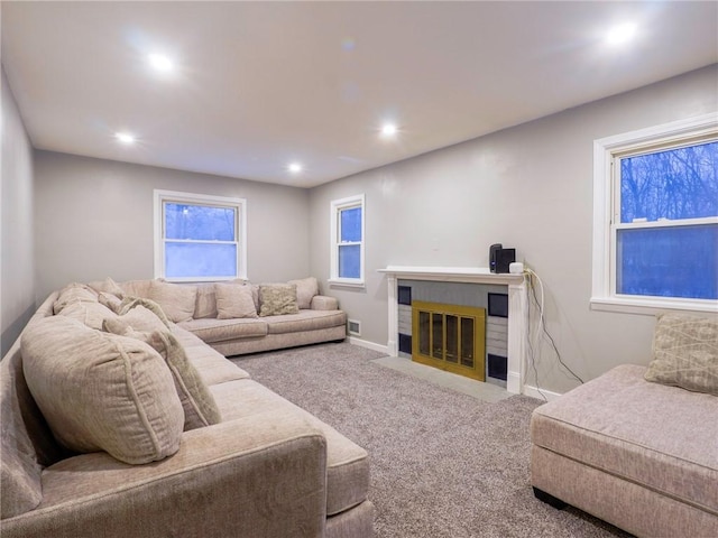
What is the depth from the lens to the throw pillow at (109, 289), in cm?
389.0
